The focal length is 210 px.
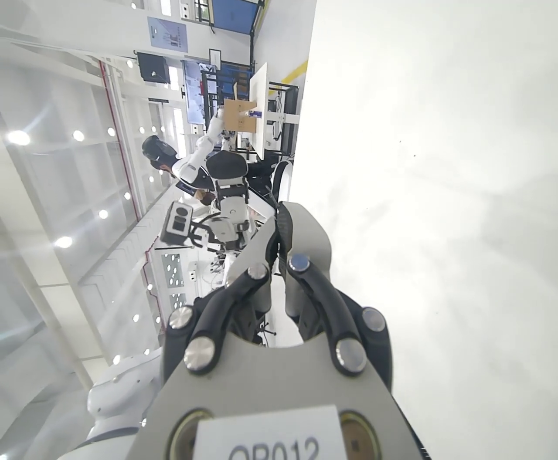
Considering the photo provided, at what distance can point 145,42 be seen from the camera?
12.240 feet

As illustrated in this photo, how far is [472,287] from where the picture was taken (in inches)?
6.42

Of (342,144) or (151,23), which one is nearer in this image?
(342,144)

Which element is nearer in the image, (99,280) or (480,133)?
(480,133)

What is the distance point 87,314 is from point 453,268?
210.49 inches

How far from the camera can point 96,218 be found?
4.09 metres

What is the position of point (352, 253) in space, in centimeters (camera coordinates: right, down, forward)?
(11.4, 5.4, 31.6)

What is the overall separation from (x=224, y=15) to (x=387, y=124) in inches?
208.67

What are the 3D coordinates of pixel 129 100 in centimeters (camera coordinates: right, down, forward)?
(-368.5, -288.1, 469.0)

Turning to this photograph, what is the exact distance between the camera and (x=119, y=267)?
435.5 centimetres

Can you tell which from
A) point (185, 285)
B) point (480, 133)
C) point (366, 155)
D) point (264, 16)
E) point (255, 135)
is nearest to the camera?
point (480, 133)

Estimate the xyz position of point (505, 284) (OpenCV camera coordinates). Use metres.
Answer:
(0.164, 0.048, 0.144)

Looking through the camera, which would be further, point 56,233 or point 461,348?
point 56,233

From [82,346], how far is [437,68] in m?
5.92

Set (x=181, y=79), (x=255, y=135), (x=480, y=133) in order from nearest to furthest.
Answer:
(x=480, y=133), (x=255, y=135), (x=181, y=79)

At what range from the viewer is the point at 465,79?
0.17 meters

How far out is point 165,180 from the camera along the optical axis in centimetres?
587.5

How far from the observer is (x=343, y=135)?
332 mm

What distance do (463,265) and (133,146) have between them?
20.543 feet

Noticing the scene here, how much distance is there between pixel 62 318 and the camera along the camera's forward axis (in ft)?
11.27

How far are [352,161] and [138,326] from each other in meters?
6.56

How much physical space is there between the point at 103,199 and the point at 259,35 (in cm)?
473.1

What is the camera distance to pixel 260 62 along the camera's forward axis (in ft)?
12.77
